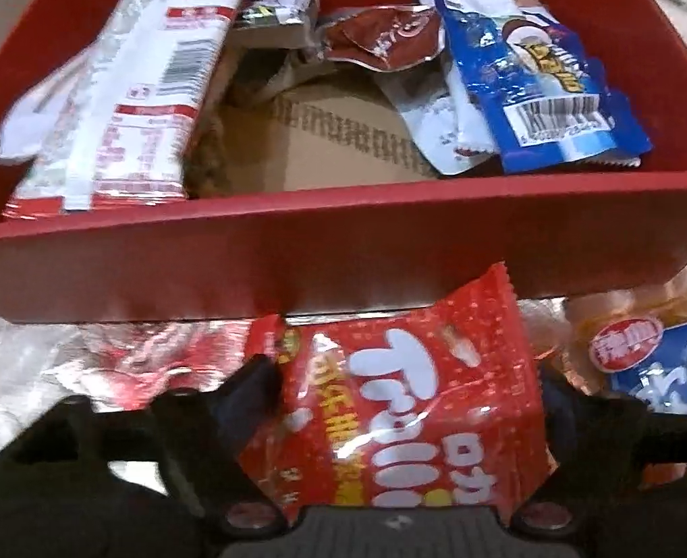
Depth order question: does the spot at (411, 186) come after the spot at (385, 52) going away from the camera? Reply YES or NO.
NO
Depth order question: does the spot at (98, 164) come after the spot at (229, 90) going away from the camera? Reply YES or NO.
NO
Depth order question: does the spot at (461, 436) come after the spot at (299, 180) going away from the camera? Reply YES or NO.
NO
What's the distance to the spot at (408, 153) from the camera position, in centimetres? Digits only.
20.2
Roughly how far is the spot at (98, 164) from the spot at (385, 52) in the actual scene, in centimetres? Digits only.
12.2
What is the true 3D distance from the spot at (411, 186) to the spot at (229, 90), in centimetres? Digits only.
14.4
Distance, the spot at (461, 436) to the spot at (408, 153), in centimetres? Digits only.
12.1
